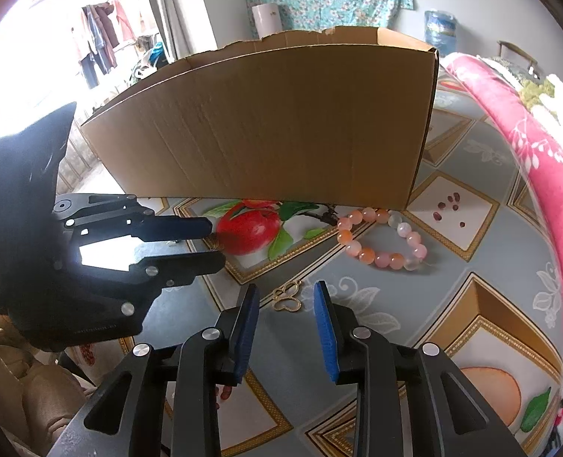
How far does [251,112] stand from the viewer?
11.5 centimetres

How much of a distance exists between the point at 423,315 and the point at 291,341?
7.5 centimetres

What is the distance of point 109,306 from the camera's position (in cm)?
8.1

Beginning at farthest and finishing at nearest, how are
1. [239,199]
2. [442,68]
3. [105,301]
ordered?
[442,68], [239,199], [105,301]

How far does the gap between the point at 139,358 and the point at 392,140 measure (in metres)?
0.149

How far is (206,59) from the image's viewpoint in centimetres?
26.5

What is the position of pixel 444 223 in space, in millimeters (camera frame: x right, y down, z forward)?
(114, -5, 131)

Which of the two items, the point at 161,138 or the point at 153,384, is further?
the point at 161,138

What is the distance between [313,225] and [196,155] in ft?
0.321

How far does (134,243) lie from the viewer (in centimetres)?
18.3

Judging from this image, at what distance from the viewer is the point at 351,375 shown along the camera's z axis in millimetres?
62

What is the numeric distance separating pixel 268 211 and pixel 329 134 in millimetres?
76

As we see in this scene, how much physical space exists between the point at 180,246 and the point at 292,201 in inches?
3.71

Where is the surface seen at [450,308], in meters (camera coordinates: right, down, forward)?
(0.095, 0.045, 0.098)

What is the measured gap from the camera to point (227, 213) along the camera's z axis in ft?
0.589

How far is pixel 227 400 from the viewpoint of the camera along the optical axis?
9.5 centimetres

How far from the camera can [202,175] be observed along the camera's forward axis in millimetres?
171

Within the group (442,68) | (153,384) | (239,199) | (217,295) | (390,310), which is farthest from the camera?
(442,68)

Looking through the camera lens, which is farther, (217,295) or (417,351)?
(217,295)

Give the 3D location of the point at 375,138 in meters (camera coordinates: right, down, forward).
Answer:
(0.050, -0.049, 0.110)

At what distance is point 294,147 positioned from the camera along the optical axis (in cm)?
13.0

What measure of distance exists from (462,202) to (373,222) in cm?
7.9

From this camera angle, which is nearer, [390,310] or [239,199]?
[390,310]
